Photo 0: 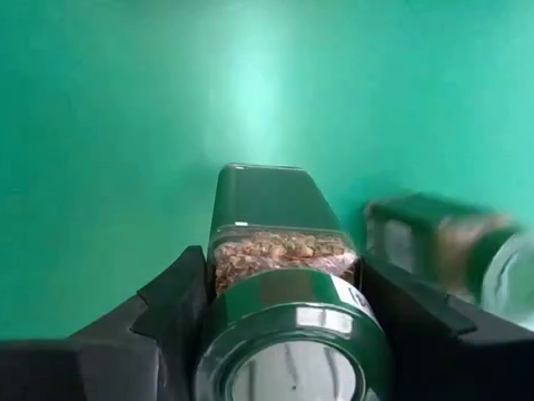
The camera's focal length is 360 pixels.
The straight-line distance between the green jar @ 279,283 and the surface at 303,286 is 0.5 cm.
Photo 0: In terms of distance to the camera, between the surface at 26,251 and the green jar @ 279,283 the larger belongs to the surface at 26,251.
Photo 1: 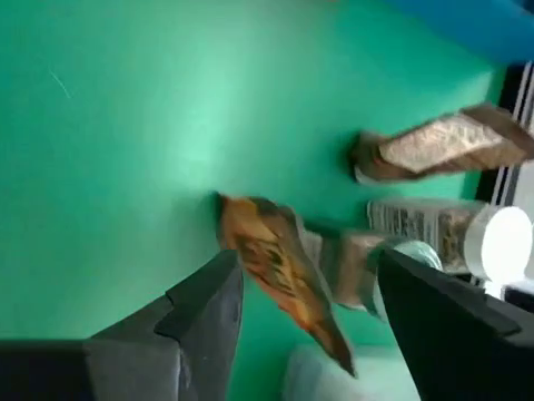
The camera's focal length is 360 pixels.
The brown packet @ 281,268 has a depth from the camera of 16.8 cm.
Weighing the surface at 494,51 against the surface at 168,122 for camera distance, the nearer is the surface at 168,122.
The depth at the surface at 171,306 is 7.1 cm.
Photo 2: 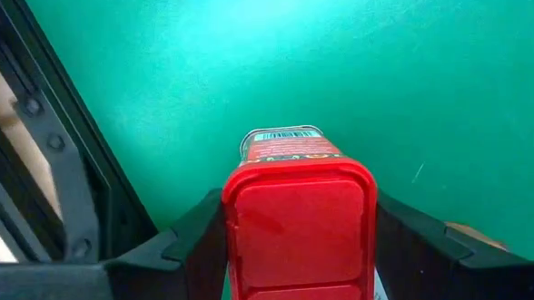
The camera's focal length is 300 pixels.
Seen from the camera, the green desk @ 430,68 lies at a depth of 15.6 cm.
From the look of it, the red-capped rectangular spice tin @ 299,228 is 8.6 cm from the camera.
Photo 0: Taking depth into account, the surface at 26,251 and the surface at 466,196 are 30.1 cm apart.
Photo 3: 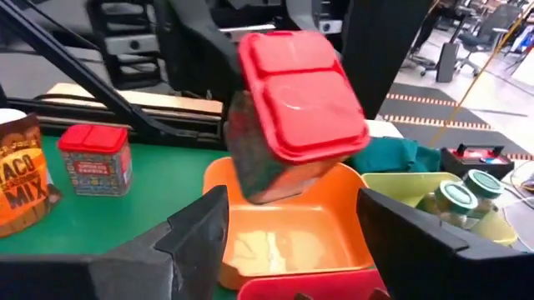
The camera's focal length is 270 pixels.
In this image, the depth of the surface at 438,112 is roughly 318.6 cm.
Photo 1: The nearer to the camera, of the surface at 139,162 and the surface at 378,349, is the surface at 139,162.
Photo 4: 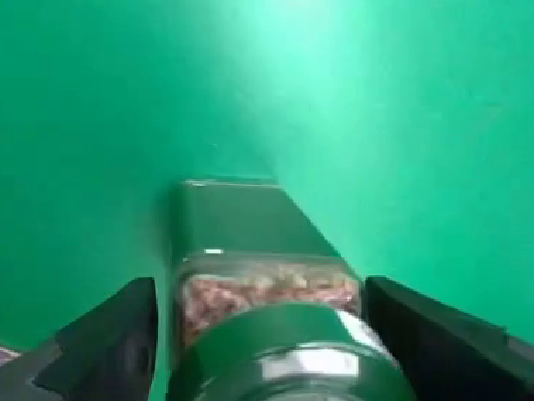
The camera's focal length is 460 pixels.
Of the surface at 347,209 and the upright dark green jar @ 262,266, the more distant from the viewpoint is the surface at 347,209.
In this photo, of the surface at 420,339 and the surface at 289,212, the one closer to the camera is the surface at 420,339.
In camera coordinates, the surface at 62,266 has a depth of 16.5 cm.
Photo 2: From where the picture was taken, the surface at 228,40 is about 15.6 cm away.
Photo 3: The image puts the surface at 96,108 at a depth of 47.2 cm.
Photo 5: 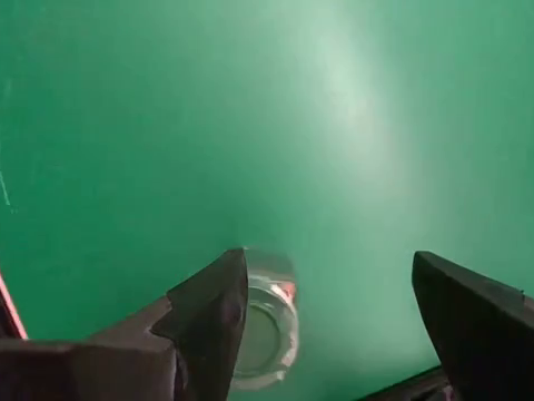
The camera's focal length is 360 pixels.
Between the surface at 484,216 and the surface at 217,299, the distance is 23.9 cm.
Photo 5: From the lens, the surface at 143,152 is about 25.7 cm away.
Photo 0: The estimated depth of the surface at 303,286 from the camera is 7.6 cm.
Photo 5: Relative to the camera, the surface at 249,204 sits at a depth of 25.6 cm.
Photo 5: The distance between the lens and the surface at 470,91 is 24.6 cm.
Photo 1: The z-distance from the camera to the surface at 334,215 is 27.7 cm.
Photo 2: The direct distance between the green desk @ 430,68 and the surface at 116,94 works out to 17.3 cm.
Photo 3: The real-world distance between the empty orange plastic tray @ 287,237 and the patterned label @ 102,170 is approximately 24.5 cm.
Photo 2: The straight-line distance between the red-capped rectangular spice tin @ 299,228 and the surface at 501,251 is 4.7 cm.
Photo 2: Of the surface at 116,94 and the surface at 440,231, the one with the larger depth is the surface at 116,94.
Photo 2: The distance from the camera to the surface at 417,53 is 15.5 cm.
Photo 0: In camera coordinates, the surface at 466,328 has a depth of 6.3 cm.
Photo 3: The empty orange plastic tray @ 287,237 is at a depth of 35.5 cm.
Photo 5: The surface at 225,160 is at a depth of 25.5 cm.
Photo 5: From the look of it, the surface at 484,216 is 24.9 cm from the camera.
